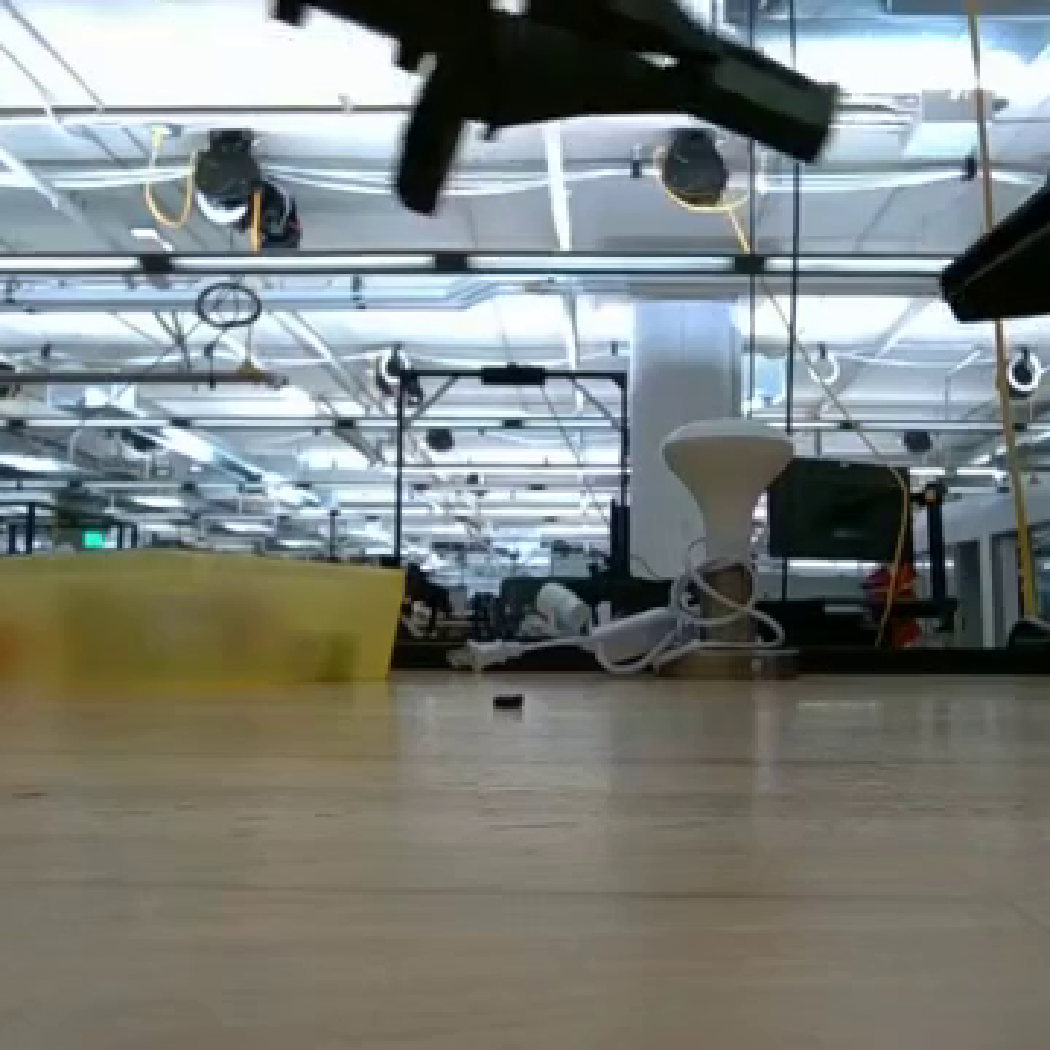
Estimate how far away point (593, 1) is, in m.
0.296
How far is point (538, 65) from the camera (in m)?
0.331
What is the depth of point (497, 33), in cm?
33.3
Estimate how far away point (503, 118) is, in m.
0.334
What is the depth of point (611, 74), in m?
0.335
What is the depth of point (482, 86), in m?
0.334
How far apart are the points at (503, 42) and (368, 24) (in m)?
0.046
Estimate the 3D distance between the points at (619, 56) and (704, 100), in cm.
3.4
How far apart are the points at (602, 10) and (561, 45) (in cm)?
4.1
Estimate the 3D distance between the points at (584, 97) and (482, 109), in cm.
3.9
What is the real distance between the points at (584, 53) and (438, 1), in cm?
5.9
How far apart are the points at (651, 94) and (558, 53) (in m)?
0.036
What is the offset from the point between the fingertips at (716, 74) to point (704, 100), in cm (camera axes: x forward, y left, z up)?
0.3, 0.4, -0.8
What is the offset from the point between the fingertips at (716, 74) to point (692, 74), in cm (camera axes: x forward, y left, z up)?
0.6, 0.8, 0.3
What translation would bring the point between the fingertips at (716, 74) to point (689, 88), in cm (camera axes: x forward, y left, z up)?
0.2, 0.9, -0.4
